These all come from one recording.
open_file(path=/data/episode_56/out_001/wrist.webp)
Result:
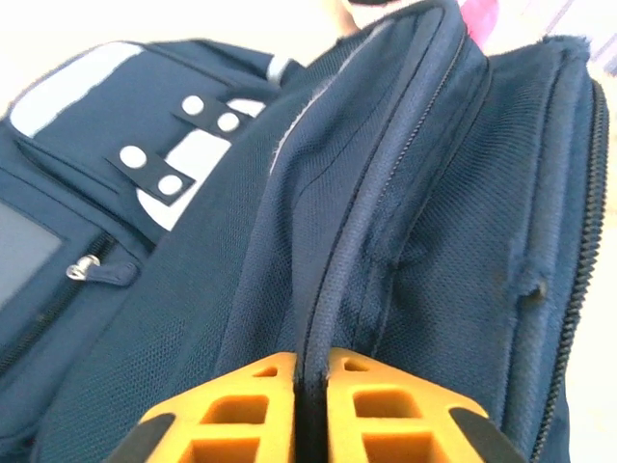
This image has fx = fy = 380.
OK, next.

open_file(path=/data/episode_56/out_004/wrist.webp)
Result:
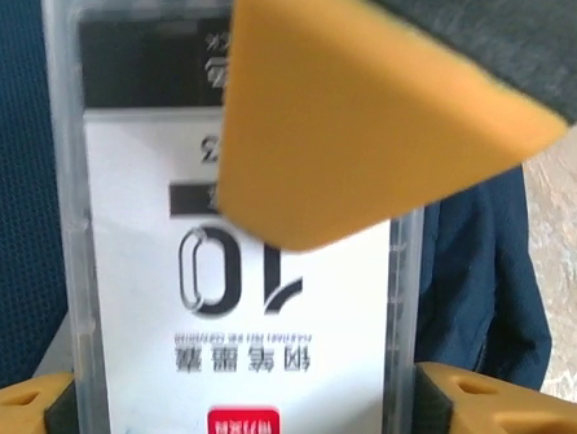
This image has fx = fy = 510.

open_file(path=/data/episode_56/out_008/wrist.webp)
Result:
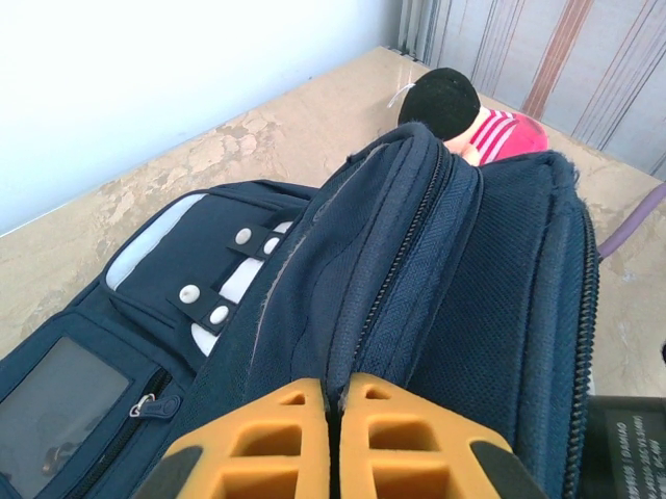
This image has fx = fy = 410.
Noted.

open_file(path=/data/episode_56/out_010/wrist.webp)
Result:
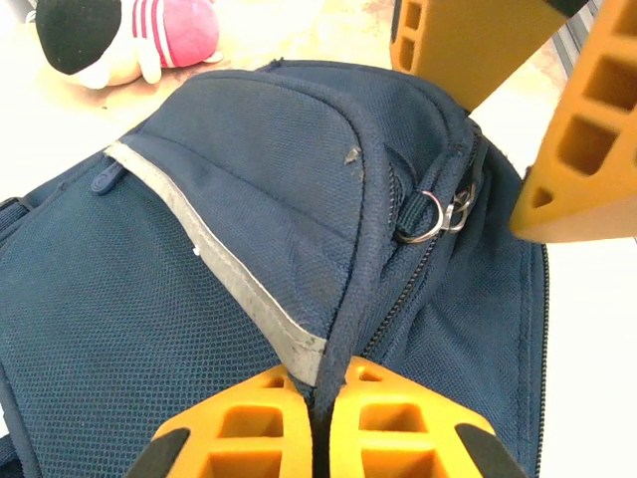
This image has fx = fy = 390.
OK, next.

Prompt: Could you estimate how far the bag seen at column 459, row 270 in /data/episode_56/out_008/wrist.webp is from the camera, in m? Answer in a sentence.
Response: The camera sees the bag seen at column 459, row 270 in /data/episode_56/out_008/wrist.webp at a depth of 0.111 meters.

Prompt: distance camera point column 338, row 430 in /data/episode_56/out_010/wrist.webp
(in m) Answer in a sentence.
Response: From where the picture was taken, point column 338, row 430 in /data/episode_56/out_010/wrist.webp is about 0.062 meters away.

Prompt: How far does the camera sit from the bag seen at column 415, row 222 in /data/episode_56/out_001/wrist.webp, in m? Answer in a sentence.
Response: The camera depth at the bag seen at column 415, row 222 in /data/episode_56/out_001/wrist.webp is 0.105 meters.

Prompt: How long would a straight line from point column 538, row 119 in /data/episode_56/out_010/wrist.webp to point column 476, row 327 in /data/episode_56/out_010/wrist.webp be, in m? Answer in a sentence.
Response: distance from point column 538, row 119 in /data/episode_56/out_010/wrist.webp to point column 476, row 327 in /data/episode_56/out_010/wrist.webp is roughly 0.247 meters

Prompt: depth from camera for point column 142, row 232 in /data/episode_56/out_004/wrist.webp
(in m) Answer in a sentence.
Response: From the lens, point column 142, row 232 in /data/episode_56/out_004/wrist.webp is about 0.074 meters away.

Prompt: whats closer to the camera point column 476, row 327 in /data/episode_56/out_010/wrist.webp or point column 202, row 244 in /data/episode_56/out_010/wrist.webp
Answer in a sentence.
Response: Between point column 476, row 327 in /data/episode_56/out_010/wrist.webp and point column 202, row 244 in /data/episode_56/out_010/wrist.webp, the one that comes first in depth is point column 202, row 244 in /data/episode_56/out_010/wrist.webp.

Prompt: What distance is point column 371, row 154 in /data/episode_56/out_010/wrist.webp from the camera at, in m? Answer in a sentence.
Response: Relative to the camera, point column 371, row 154 in /data/episode_56/out_010/wrist.webp sits at a depth of 0.090 meters.

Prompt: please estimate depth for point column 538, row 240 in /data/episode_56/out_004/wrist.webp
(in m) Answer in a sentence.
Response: The camera depth at point column 538, row 240 in /data/episode_56/out_004/wrist.webp is 0.249 meters.

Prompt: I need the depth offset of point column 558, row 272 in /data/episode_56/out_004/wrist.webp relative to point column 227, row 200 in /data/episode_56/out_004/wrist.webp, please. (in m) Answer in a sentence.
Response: Relative to the camera, point column 558, row 272 in /data/episode_56/out_004/wrist.webp is deeper than point column 227, row 200 in /data/episode_56/out_004/wrist.webp by 0.174 meters.

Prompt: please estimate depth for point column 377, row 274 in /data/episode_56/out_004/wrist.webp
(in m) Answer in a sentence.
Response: Point column 377, row 274 in /data/episode_56/out_004/wrist.webp lies at roughly 0.078 meters from the camera.

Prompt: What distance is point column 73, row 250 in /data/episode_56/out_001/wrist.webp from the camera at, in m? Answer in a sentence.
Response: The camera is separated from point column 73, row 250 in /data/episode_56/out_001/wrist.webp by 0.221 meters.

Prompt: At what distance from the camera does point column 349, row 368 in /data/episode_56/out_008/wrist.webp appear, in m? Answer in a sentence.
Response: The depth of point column 349, row 368 in /data/episode_56/out_008/wrist.webp is 0.085 meters.

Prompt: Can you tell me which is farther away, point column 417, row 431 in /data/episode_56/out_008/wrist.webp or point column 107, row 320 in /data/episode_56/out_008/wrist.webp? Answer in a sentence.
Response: Of point column 417, row 431 in /data/episode_56/out_008/wrist.webp and point column 107, row 320 in /data/episode_56/out_008/wrist.webp, the more distant from the viewpoint is point column 107, row 320 in /data/episode_56/out_008/wrist.webp.

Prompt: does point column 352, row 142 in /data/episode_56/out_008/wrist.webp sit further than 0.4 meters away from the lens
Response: yes

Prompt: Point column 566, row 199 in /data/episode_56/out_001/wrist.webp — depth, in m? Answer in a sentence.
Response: Point column 566, row 199 in /data/episode_56/out_001/wrist.webp appears at a camera distance of 0.091 meters.

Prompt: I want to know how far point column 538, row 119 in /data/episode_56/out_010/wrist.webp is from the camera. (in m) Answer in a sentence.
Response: The estimated depth of point column 538, row 119 in /data/episode_56/out_010/wrist.webp from the camera is 0.311 meters.

